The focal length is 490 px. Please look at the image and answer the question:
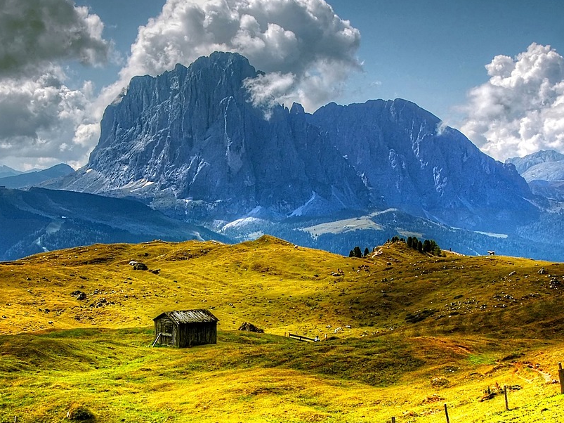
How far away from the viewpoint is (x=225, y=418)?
44304 mm

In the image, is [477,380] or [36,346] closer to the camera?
[477,380]

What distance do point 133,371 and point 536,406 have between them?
5272 centimetres

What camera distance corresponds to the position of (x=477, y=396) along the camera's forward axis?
4522 cm

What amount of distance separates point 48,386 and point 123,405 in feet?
43.0

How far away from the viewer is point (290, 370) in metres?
66.8

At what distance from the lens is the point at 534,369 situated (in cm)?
5272

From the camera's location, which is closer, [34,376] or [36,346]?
[34,376]

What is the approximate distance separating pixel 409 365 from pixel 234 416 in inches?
1234

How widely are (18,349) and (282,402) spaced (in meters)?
45.6

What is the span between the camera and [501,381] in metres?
50.4

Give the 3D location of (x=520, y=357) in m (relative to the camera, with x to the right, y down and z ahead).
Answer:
(30.56, 19.19, 66.43)

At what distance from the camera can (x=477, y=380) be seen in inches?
2187

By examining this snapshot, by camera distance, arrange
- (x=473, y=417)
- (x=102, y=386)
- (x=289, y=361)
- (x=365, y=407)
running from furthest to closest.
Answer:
(x=289, y=361), (x=102, y=386), (x=365, y=407), (x=473, y=417)

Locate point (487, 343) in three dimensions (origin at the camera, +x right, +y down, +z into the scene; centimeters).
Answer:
(3265, 2148, 8173)

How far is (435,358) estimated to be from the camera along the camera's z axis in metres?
69.9

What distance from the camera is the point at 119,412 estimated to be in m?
47.0

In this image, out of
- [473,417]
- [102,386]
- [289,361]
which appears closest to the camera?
[473,417]

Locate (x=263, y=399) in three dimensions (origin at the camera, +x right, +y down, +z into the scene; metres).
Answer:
(-2.14, 20.26, 51.34)

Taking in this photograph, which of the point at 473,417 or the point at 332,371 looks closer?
the point at 473,417

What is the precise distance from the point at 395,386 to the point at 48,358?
50.6m

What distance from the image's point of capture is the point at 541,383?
142 feet

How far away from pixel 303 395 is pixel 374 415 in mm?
11472
